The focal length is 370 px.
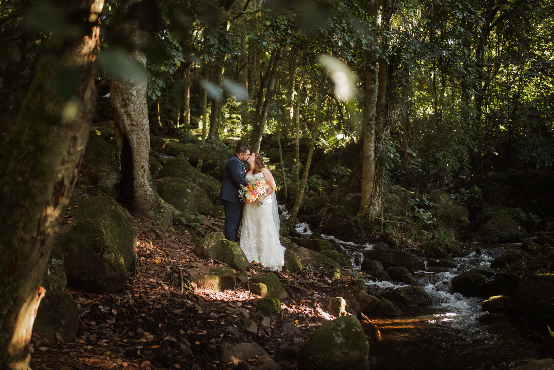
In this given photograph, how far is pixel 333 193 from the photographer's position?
1549 cm

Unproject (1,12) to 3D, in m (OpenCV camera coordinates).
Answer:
(-5.87, -3.66, 7.88)

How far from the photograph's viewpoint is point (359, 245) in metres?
11.8

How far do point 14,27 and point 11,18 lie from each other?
2.57 ft

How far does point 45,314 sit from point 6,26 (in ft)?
9.27

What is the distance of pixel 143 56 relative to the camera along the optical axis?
1353mm

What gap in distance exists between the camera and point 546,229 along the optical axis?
12.7 m

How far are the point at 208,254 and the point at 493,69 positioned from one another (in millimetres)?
15479

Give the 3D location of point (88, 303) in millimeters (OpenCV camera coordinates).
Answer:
(-2250, 1409, 4422)

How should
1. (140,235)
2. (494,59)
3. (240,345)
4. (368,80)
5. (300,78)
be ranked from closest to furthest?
(240,345) → (140,235) → (368,80) → (494,59) → (300,78)

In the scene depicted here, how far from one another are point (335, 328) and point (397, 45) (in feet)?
32.3

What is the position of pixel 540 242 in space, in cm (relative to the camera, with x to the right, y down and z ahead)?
(741, 162, 1041)

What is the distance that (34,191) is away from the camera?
2129mm

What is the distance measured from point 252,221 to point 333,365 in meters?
3.54

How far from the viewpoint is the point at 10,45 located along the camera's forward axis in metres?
2.93

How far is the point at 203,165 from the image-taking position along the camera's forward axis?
51.0 ft

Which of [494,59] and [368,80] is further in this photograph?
[494,59]

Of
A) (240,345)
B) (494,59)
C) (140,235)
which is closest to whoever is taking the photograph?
(240,345)

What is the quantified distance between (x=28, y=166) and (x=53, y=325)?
2221mm

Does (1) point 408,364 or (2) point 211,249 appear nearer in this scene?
(1) point 408,364

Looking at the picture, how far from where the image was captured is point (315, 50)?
914 cm

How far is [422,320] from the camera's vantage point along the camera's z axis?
654cm

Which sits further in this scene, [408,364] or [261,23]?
[261,23]
